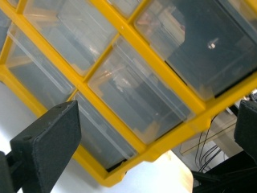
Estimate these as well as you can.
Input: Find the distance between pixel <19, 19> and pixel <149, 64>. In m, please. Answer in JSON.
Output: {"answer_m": 0.179}
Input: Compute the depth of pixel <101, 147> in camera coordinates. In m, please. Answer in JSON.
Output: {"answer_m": 0.264}
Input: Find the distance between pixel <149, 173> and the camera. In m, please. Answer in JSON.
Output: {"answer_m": 0.367}
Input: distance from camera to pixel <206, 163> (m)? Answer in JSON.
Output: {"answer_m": 1.480}
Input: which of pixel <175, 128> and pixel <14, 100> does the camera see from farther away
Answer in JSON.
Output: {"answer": "pixel <14, 100>"}
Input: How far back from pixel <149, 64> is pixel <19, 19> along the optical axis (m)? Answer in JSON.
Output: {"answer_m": 0.050}
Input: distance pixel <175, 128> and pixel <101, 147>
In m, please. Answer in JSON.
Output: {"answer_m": 0.122}
